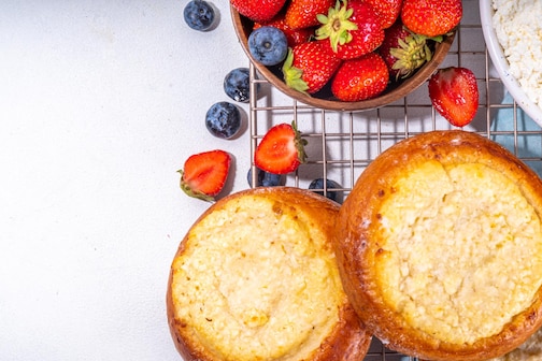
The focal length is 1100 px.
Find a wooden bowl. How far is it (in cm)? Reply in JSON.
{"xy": [325, 92], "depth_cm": 53.9}
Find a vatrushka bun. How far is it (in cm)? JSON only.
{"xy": [451, 247], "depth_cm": 48.3}
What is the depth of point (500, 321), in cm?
48.6
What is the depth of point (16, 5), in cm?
59.2
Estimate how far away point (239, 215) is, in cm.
51.8
